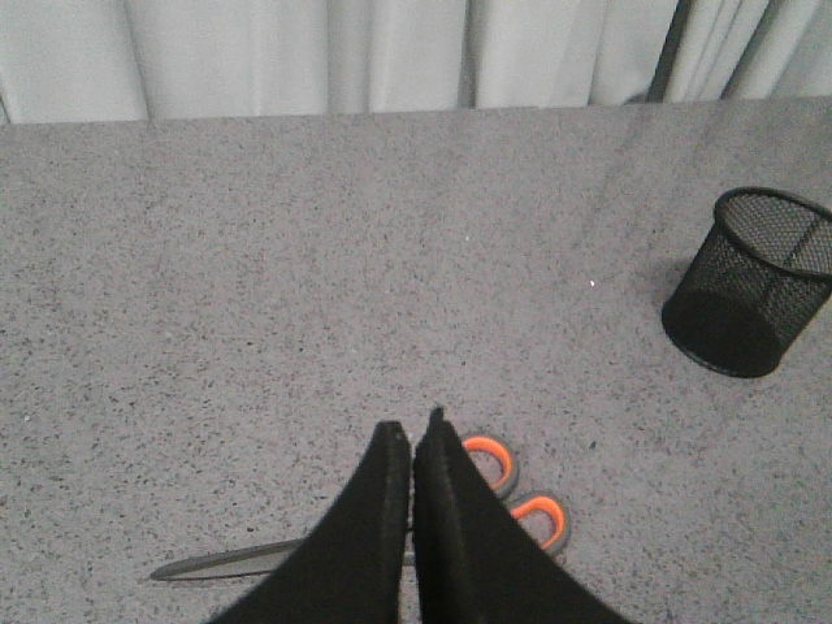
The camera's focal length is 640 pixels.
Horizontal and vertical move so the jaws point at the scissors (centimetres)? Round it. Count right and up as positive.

-7, -15

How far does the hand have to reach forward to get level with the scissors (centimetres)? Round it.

14

